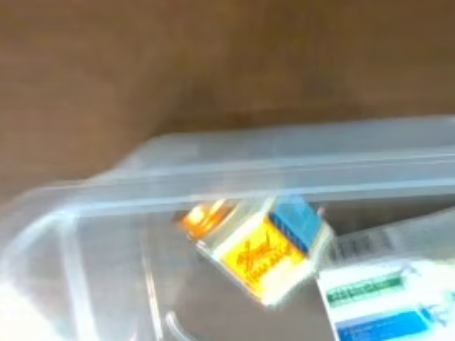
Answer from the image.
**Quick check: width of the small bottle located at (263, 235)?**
Probably around 0.039 m.

